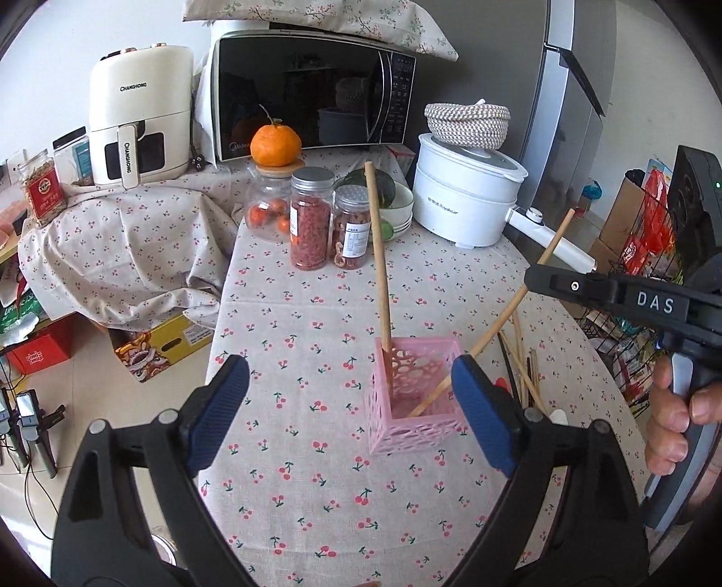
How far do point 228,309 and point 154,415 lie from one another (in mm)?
422

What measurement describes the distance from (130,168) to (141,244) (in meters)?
0.15

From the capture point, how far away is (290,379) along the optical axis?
286 millimetres

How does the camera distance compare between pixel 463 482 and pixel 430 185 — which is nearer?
pixel 463 482

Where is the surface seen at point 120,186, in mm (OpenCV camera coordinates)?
(-434, -186, 370)

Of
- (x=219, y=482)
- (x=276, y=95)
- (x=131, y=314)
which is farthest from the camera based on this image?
(x=131, y=314)

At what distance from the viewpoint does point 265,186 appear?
0.42 metres

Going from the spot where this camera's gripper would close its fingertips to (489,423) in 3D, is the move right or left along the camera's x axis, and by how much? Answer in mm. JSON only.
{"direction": "right", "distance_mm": 46}

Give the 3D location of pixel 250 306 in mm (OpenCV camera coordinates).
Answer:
(-131, 30, 352)

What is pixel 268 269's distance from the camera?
41.2cm

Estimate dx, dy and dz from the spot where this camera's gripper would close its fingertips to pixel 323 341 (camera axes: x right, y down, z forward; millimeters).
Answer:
(-30, 34, 198)

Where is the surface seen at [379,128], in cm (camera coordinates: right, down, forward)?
(7.2, -36.1, 57.2)

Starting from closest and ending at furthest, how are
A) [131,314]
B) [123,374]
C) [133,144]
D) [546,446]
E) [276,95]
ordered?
[546,446]
[133,144]
[276,95]
[131,314]
[123,374]

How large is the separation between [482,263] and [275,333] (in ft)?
1.31

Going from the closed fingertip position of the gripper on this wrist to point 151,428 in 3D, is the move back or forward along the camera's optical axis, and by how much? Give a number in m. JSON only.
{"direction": "back", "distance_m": 0.072}

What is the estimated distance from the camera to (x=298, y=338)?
1.067 ft

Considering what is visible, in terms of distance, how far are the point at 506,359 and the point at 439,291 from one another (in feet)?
0.50

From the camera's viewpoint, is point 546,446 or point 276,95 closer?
point 546,446

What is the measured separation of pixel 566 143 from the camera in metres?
0.51

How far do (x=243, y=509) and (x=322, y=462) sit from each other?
0.09 meters

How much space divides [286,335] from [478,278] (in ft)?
1.12

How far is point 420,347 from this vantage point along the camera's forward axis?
8.84 inches

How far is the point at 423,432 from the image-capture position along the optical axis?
0.20 m

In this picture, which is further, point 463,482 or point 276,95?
point 276,95

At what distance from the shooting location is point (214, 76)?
1.080 ft

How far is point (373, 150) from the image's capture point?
2.197ft

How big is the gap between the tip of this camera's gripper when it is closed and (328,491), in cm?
16.7
